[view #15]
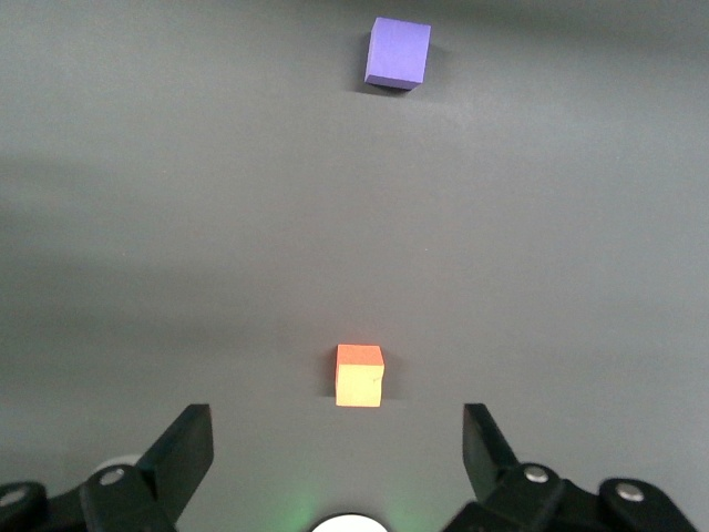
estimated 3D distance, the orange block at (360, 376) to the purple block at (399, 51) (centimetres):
39.9
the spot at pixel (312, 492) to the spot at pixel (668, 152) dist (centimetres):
72.3
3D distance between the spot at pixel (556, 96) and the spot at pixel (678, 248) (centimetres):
29.2
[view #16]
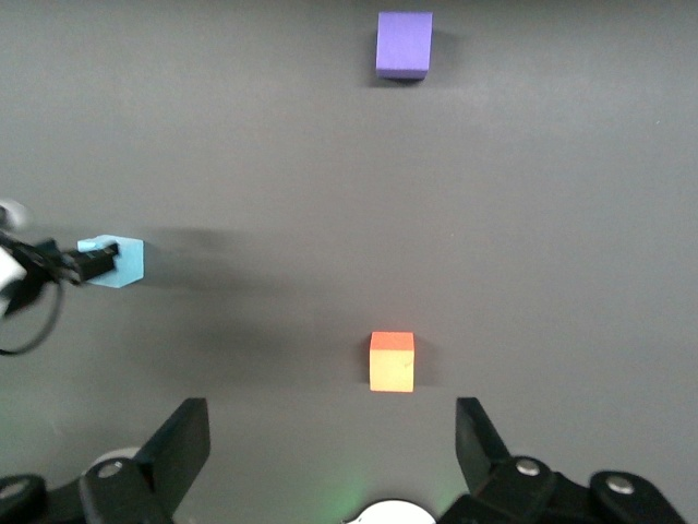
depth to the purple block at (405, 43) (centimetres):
48.1
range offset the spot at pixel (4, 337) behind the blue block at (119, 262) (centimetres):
11.5
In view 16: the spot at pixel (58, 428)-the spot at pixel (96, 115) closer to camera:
spot at pixel (96, 115)
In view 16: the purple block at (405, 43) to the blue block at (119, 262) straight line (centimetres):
47.2
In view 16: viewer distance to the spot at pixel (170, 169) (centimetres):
60.3
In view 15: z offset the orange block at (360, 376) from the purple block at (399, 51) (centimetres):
9.4
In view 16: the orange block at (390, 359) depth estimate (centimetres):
57.4
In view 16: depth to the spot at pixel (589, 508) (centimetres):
9.6
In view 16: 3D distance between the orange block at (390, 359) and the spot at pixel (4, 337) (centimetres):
64.7
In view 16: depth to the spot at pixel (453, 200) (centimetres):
57.3
